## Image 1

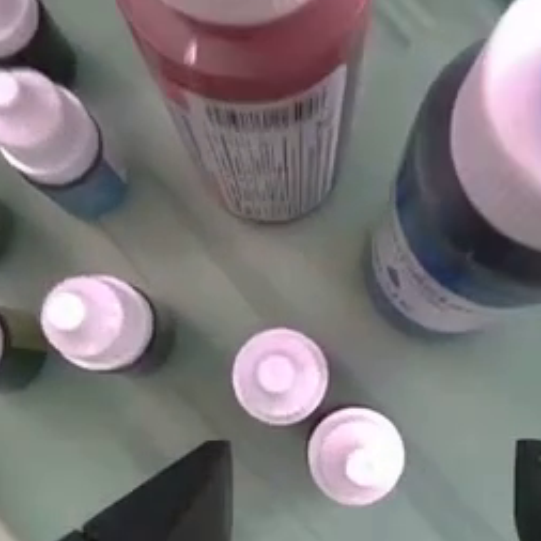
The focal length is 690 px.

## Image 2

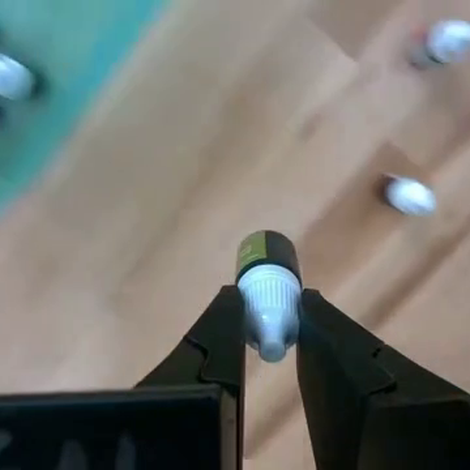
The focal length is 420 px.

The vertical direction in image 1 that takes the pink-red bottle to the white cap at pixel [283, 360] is down.
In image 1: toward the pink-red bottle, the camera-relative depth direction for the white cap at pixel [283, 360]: closer
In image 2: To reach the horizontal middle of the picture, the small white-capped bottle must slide left.
